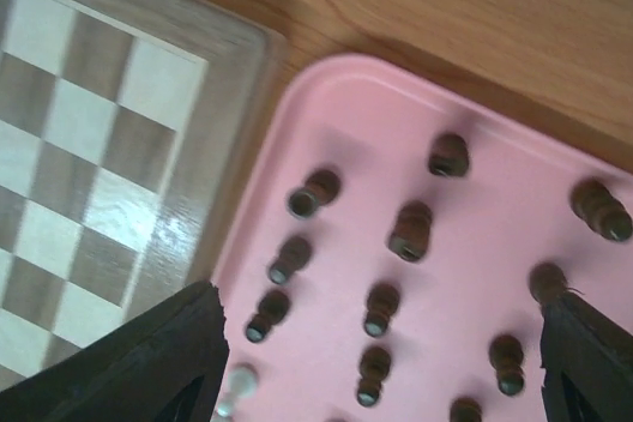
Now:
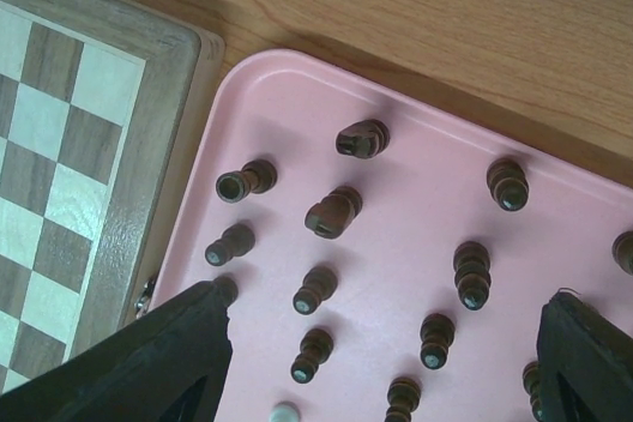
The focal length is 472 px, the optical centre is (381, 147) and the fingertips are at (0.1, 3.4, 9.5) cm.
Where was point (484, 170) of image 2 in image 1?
[566, 190]
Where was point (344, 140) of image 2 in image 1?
[441, 162]
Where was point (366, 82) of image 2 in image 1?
[447, 93]
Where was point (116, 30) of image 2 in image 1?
[175, 26]
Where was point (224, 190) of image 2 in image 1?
[296, 205]
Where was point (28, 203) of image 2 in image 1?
[64, 209]
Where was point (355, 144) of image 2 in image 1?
[452, 166]
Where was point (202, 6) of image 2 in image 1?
[264, 1]
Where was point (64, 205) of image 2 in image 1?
[106, 213]
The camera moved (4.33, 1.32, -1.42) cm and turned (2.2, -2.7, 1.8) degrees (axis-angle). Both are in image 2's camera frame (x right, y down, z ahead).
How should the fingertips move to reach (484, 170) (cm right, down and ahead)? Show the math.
In image 1: (566, 190)
Lens distortion: small
With the camera's turn undone = (566, 190) rotated by (-2.2, 2.7, -1.8) degrees = (595, 203)
Parallax in x = 595 - 484 = 111 px
Pixels from centre = 595 - 381 = 214 px
Depth = (focal length * move right - pixels from centre * move ahead) / parallax = (472 * 4.33 - 214 * (-1.42)) / 111 = (2043.76 - (-303.88)) / 111 = 2347.64 / 111 = 21.1 cm
Right of the camera = (x - centre x) * depth / focal length = (484 - 381) * 21.1 / 472 = 4.6 cm
Down from the camera = (y - centre y) * depth / focal length = (170 - 147) * 21.1 / 472 = 1.0 cm
Offset = (right, down, depth) - fingertips = (4.6, 1.0, 21.1) - (0.1, 3.4, 9.5) = (4.5, -2.4, 11.6) cm
Between the fingers? no
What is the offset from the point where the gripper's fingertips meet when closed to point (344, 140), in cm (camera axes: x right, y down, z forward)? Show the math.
In image 1: (441, 162)
Lens distortion: small
With the camera's turn undone = (441, 162) rotated by (-2.2, 2.7, -1.8) degrees = (465, 178)
Parallax in x = 465 - 344 = 121 px
Pixels from centre = 465 - 381 = 84 px
Depth = (focal length * move right - pixels from centre * move ahead) / parallax = (472 * 4.33 - 84 * (-1.42)) / 121 = (2043.76 - (-119.28)) / 121 = 2163.04 / 121 = 17.9 cm
Right of the camera = (x - centre x) * depth / focal length = (344 - 381) * 17.9 / 472 = -1.4 cm
Down from the camera = (y - centre y) * depth / focal length = (140 - 147) * 17.9 / 472 = -0.3 cm
Offset = (right, down, depth) - fingertips = (-1.4, -0.3, 17.9) - (0.1, 3.4, 9.5) = (-1.5, -3.7, 8.4) cm
Between the fingers? no
